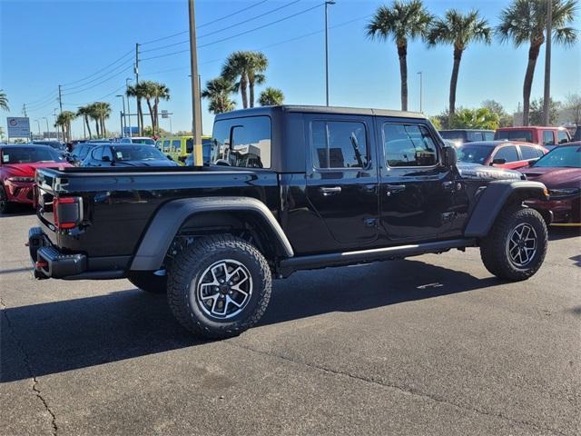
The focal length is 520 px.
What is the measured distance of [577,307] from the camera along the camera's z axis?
5.07m

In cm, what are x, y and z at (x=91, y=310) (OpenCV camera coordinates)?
(-197, 91, 511)

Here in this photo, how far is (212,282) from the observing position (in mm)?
4273

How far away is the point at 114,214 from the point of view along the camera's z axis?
3.91m

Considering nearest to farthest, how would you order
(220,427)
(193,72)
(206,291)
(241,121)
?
(220,427)
(206,291)
(241,121)
(193,72)

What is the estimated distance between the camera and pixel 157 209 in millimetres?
4062

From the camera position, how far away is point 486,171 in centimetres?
589

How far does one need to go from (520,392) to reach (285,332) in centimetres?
190

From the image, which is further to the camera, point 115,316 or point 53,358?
point 115,316

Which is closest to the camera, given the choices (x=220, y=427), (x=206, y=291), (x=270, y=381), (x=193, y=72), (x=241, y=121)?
(x=220, y=427)

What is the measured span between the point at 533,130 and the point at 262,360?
46.6 ft

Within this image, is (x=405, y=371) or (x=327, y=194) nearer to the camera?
(x=405, y=371)

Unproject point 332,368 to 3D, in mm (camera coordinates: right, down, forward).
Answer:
(304, 1082, 3729)

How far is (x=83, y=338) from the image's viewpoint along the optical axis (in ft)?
14.3

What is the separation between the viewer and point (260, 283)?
14.4 feet

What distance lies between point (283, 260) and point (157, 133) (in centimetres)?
6097

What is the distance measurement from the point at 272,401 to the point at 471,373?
1425mm

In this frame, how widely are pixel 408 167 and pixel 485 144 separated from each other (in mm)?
6725

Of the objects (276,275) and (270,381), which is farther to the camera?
(276,275)

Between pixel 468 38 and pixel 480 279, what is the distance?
26534 mm

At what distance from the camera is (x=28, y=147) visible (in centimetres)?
1334

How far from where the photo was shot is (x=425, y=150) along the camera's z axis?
552cm

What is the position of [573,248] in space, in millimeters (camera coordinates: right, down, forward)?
(4268, 459, 7812)
